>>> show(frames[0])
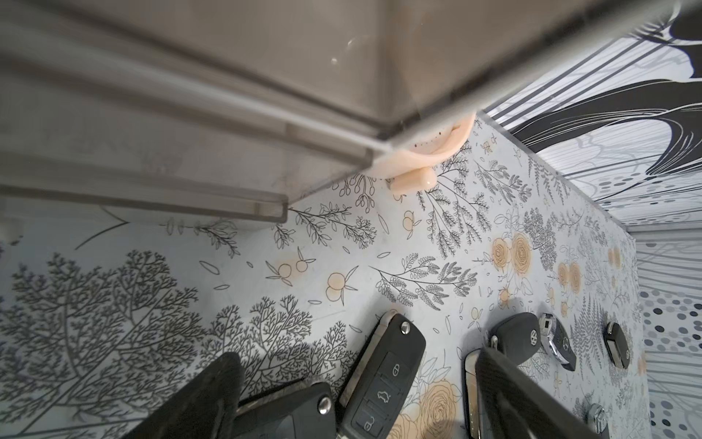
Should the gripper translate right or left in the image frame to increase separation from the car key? Left.
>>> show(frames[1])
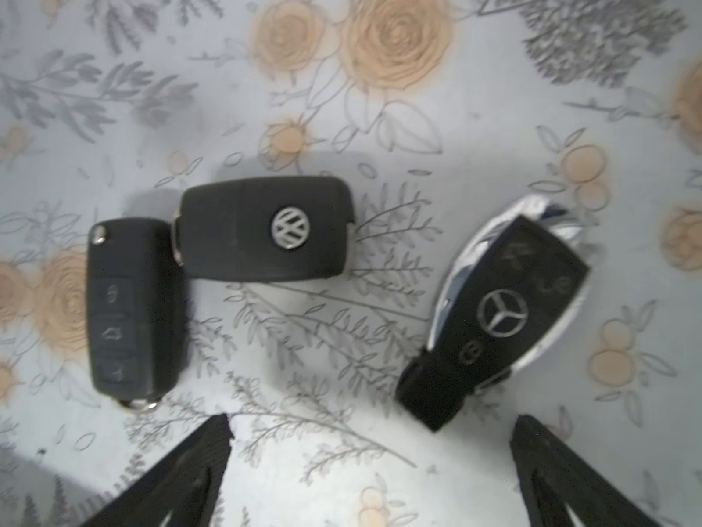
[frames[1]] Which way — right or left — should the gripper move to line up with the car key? Left.
